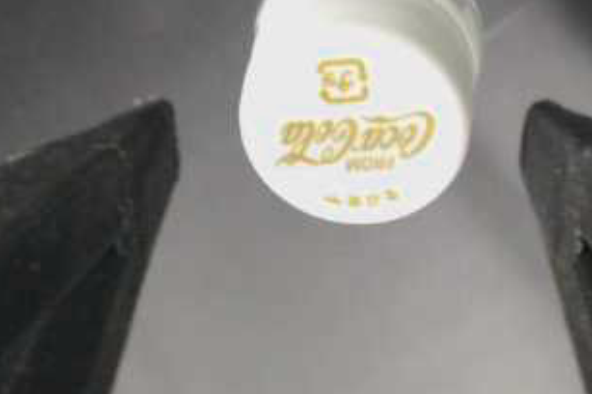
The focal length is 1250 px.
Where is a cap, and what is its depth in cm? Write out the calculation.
Pixel: (361, 107)
Edge pixels: (248, 65), (472, 95)
Size in pixels = √((472 − 248)² + (95 − 65)²) = 226 px
True size ≈ 3.0 cm
Depth = focal length × true size / size in pixels = 1250 × 3.0 / 226 = 16.6 cm
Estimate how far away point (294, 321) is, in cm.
44.6
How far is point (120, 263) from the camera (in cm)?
13.5
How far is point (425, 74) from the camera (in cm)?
16.1
